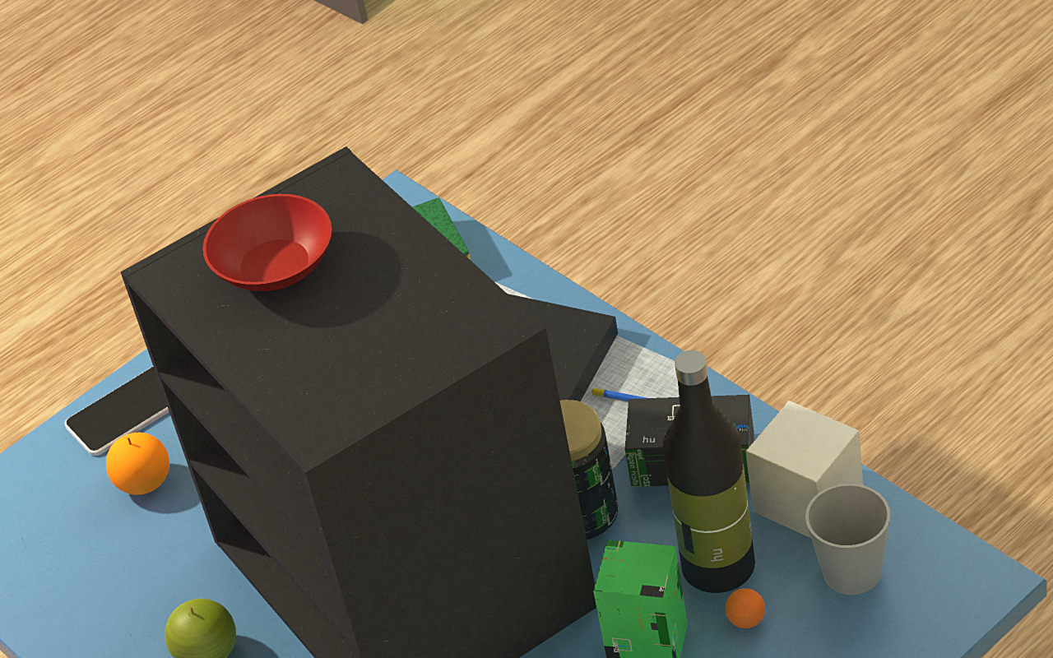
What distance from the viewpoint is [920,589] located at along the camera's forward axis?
258.5 cm

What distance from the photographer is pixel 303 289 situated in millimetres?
2425

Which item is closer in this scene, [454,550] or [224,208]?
[454,550]

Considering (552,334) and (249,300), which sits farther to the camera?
(552,334)

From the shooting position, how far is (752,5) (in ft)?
13.967

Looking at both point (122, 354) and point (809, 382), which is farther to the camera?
point (122, 354)

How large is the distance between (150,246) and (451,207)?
107.8 centimetres

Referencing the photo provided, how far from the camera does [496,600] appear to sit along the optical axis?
252.0 centimetres

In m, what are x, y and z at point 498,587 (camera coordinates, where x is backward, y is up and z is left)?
(-2.511, -0.252, 0.027)

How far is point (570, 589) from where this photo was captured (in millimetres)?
2582

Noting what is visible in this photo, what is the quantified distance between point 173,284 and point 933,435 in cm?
141.8

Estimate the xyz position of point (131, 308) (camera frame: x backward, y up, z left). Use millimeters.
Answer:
(-3949, 32, 606)

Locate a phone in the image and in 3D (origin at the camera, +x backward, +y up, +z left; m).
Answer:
(118, 413), at (-2.910, -0.095, 0.461)

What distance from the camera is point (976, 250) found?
3.780 m

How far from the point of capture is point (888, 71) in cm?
409.0

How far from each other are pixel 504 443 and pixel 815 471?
365mm

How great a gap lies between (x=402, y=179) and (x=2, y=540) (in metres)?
0.675

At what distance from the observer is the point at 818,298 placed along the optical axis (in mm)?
3756

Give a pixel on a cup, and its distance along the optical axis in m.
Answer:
[849,535], 2.616 m
